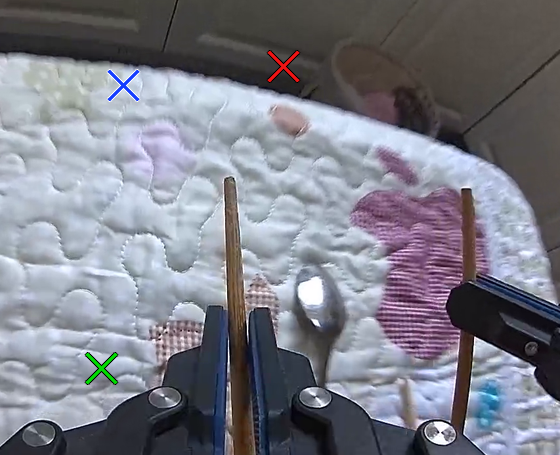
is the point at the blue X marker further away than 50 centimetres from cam Nope.
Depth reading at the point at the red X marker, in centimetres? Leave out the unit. 89.2
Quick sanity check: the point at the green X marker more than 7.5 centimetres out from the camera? Yep.
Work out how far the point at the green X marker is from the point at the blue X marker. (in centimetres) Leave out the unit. 14.9
